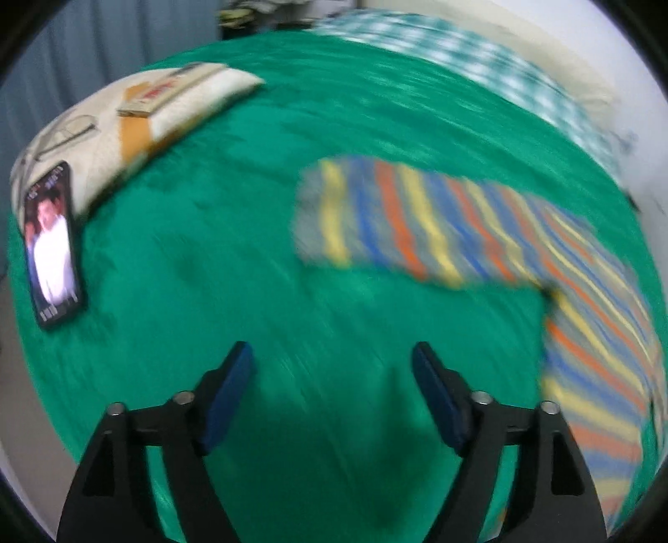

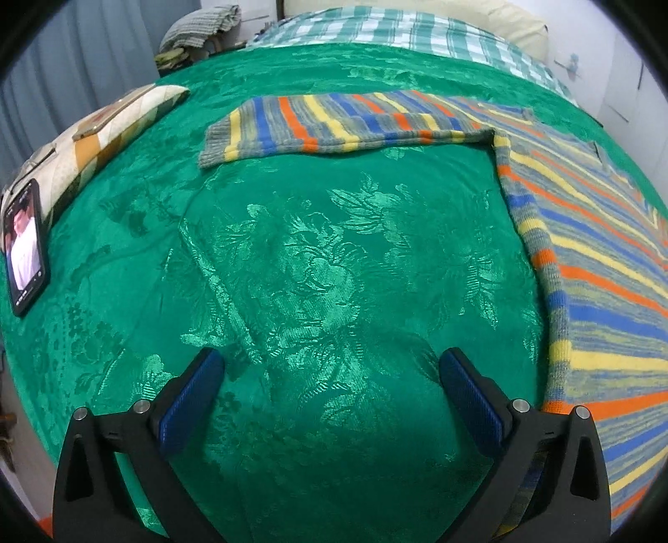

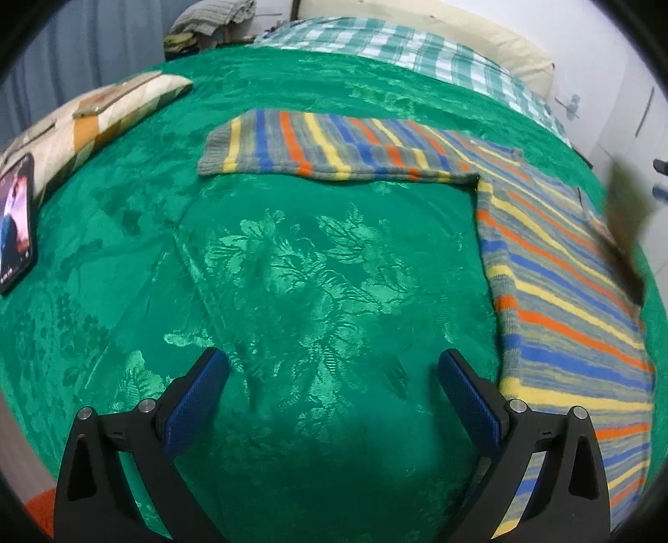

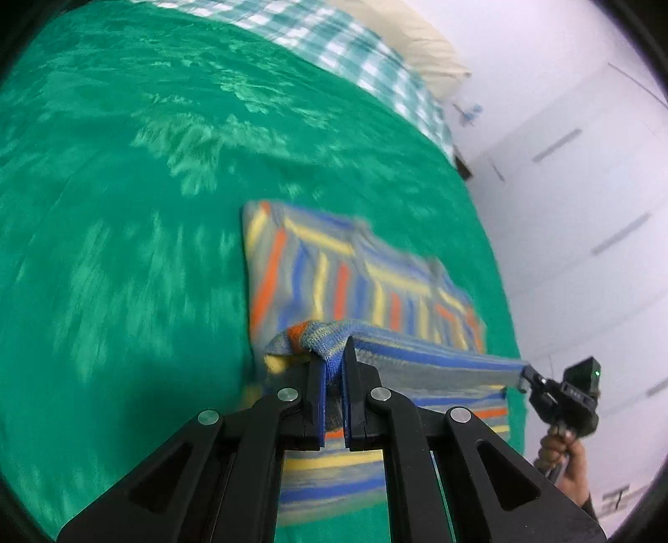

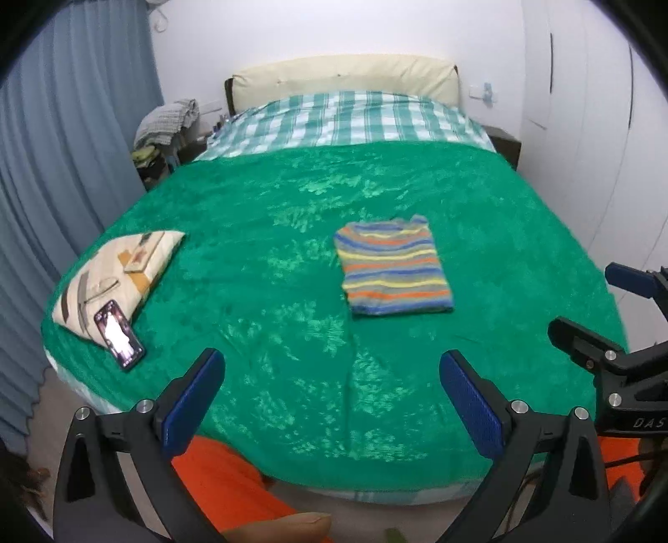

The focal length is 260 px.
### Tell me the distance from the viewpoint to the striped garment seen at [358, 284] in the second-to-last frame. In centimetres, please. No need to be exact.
Around 28 centimetres.

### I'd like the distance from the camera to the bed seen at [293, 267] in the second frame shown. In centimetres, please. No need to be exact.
Around 12 centimetres.

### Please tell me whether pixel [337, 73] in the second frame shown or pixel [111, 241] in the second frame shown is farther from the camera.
Pixel [337, 73] in the second frame shown.

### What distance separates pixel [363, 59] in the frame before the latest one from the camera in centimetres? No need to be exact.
Around 84 centimetres.

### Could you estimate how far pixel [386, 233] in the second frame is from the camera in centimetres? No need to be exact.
Around 13 centimetres.

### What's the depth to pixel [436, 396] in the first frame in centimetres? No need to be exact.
Around 9 centimetres.

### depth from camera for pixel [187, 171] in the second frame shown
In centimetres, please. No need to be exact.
Around 17 centimetres.

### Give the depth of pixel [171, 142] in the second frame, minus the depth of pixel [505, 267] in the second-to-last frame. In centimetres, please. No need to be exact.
-116 centimetres.

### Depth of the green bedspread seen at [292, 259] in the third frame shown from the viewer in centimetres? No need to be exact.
Around 14 centimetres.

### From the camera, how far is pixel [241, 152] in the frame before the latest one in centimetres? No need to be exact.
Around 26 centimetres.

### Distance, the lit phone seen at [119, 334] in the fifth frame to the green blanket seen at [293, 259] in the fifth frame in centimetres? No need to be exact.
Around 44 centimetres.

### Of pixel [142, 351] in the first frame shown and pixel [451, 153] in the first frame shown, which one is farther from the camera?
Pixel [451, 153] in the first frame shown.

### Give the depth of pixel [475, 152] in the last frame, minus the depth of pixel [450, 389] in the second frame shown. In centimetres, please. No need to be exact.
89 centimetres.

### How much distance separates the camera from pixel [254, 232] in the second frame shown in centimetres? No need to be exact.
Around 13 centimetres.

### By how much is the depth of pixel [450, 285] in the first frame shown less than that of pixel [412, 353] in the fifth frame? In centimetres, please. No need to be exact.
20 centimetres.

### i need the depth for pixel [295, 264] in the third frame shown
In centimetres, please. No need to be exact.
Around 14 centimetres.

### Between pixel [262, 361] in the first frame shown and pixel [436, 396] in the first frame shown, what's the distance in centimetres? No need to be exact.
Around 10 centimetres.

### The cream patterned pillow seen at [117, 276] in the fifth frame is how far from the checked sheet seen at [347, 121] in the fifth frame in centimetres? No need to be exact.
Around 140 centimetres.

